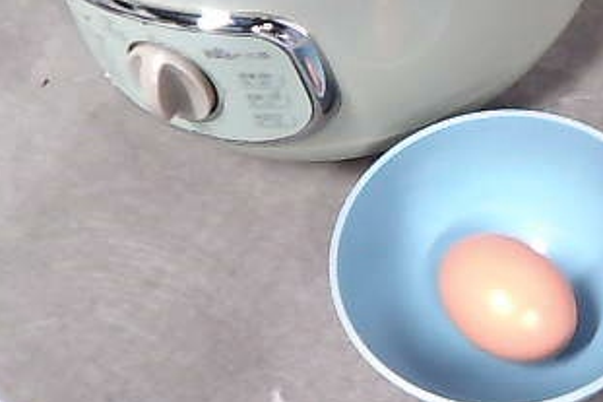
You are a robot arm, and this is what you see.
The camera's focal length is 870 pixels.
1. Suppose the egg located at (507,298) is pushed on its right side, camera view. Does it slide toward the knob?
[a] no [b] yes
b
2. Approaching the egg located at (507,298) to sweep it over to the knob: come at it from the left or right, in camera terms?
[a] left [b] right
b
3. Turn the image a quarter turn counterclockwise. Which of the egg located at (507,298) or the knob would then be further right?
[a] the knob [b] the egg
b
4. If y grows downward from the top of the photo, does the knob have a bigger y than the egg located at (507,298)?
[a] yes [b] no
b
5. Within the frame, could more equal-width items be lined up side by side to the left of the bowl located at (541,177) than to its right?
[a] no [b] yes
b
